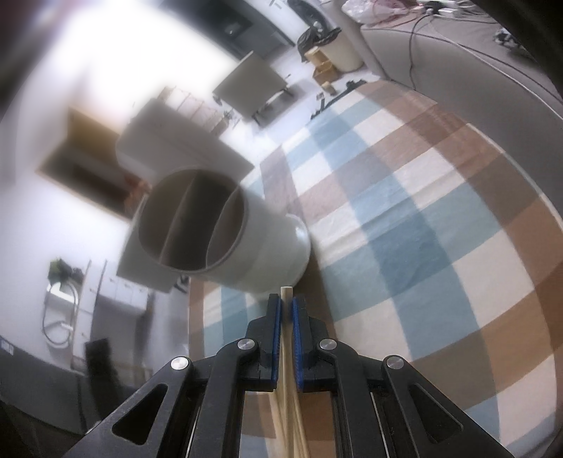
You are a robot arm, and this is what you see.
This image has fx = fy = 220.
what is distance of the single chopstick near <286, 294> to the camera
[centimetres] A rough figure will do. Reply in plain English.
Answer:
Looks like 13 centimeters.
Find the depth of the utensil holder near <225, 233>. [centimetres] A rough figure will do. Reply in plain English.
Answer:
22 centimeters from the camera.
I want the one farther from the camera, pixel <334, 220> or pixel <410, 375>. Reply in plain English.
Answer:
Pixel <334, 220> is the more distant one.
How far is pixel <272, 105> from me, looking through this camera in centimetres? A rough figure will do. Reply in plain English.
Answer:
Approximately 157 centimeters.
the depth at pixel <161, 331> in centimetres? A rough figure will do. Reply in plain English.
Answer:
Pixel <161, 331> sits about 138 centimeters away.
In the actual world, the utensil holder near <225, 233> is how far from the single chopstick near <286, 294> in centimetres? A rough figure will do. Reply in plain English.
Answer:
My estimate is 12 centimeters.
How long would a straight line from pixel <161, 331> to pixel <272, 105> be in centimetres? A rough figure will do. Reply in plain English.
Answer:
Roughly 205 centimeters in a straight line.
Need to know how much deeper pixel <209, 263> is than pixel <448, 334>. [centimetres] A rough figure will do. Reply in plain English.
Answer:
Around 7 centimeters deeper.
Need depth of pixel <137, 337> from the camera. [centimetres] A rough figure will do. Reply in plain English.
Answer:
Its depth is about 166 centimeters.
